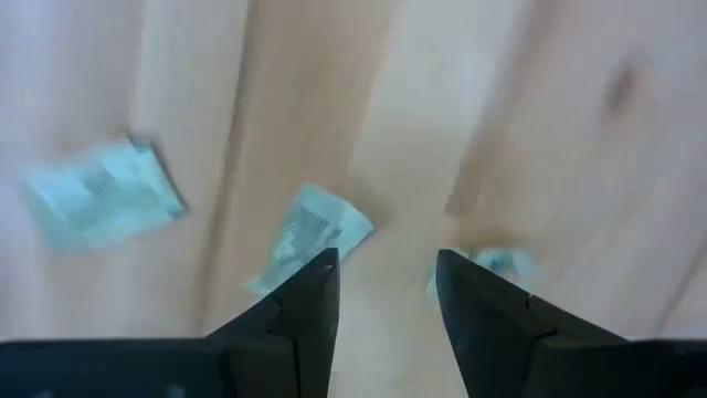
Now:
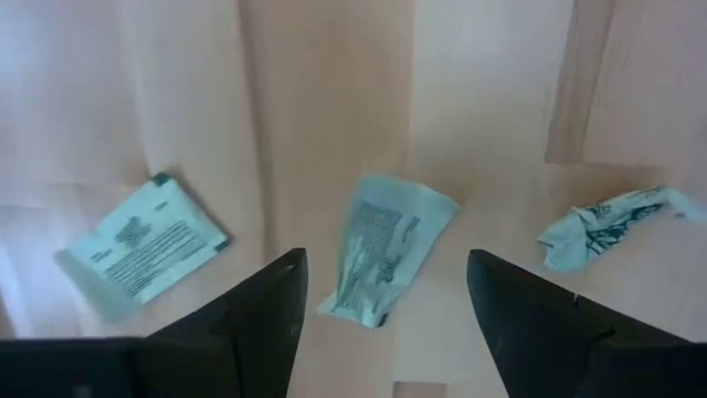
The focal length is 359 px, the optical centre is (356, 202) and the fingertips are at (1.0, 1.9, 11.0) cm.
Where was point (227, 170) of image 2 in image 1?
[196, 151]
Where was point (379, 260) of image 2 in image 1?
[303, 255]
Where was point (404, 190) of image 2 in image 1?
[335, 205]
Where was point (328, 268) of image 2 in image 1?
[261, 251]
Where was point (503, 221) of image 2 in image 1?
[403, 248]
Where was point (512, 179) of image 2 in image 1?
[416, 218]
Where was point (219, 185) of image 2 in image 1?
[187, 161]
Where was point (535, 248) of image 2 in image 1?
[423, 273]
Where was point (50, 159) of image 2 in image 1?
[44, 102]
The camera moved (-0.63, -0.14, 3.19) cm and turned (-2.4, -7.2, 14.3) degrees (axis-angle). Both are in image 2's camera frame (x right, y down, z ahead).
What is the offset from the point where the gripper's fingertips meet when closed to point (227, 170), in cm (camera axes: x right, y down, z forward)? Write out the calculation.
Same point in image 1: (196, 151)
Lens distortion: small, but there's too little parallax to triangulate reliably
Depth ≈ 12.1 cm
Right of the camera = (x - centre x) × depth / focal length = (227 - 356) × 12.1 / 359 = -4.3 cm
Down from the camera = (y - centre y) × depth / focal length = (170 - 202) × 12.1 / 359 = -1.1 cm
Offset = (right, down, depth) - fingertips = (-4.3, -1.1, 12.1) - (1.0, 1.9, 11.0) = (-5.3, -3.0, 1.1) cm
Between the fingers? no
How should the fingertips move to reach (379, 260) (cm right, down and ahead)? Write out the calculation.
Same point in image 1: (303, 255)
Lens distortion: small
Without the rotation = (303, 255) rotated by (2.4, 7.2, -14.3) degrees = (361, 245)
Shift in x = 361 - 379 = -18 px
Pixels from centre = 361 - 356 = 5 px
Depth = (focal length × move right - pixels from centre × move ahead) / shift = (359 × (-0.63) - 5 × 3.19) / (-18) = (-226.17 - 15.95) / (-18) = -242.12 / (-18) = 13.5 cm
Right of the camera = (x - centre x) × depth / focal length = (379 - 356) × 13.5 / 359 = 0.9 cm
Down from the camera = (y - centre y) × depth / focal length = (260 - 202) × 13.5 / 359 = 2.2 cm
Offset = (right, down, depth) - fingertips = (0.9, 2.2, 13.5) - (1.0, 1.9, 11.0) = (-0.1, 0.3, 2.5) cm
Between the fingers? no
